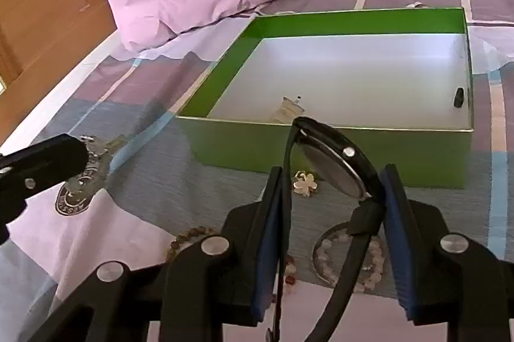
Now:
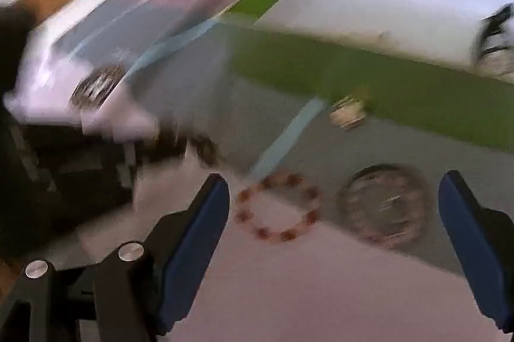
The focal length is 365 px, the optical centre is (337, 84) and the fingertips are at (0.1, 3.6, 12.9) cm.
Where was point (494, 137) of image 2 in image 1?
[436, 177]
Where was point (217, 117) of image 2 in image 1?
[191, 204]
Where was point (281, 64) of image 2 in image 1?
[240, 148]
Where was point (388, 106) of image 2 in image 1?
[341, 169]
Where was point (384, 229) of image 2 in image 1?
[353, 278]
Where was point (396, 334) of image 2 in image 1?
out of view
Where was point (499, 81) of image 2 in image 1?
[432, 131]
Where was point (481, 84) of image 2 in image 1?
[417, 137]
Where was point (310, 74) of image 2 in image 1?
[268, 153]
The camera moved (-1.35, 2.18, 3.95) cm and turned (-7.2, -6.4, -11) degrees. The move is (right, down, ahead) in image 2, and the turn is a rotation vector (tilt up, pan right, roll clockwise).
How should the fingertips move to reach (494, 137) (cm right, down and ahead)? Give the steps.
Match in image 1: (436, 177)
Lens distortion: too large to triangulate
Depth ≈ 25.4 cm
Right of the camera ≈ 11.8 cm
Down from the camera ≈ 3.9 cm
Offset = (right, down, depth) - fingertips = (11.8, 3.9, 25.4) - (0.1, 3.6, 12.9) = (11.7, 0.3, 12.5) cm
If I closed now, would that point be between the fingertips? no
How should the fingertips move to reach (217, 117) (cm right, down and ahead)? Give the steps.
Match in image 1: (191, 204)
Lens distortion: too large to triangulate
Depth ≈ 31.5 cm
Right of the camera ≈ -10.8 cm
Down from the camera ≈ 3.0 cm
Offset = (right, down, depth) - fingertips = (-10.8, 3.0, 31.5) - (0.1, 3.6, 12.9) = (-10.9, -0.6, 18.6) cm
If I closed now, would that point be between the fingertips? no
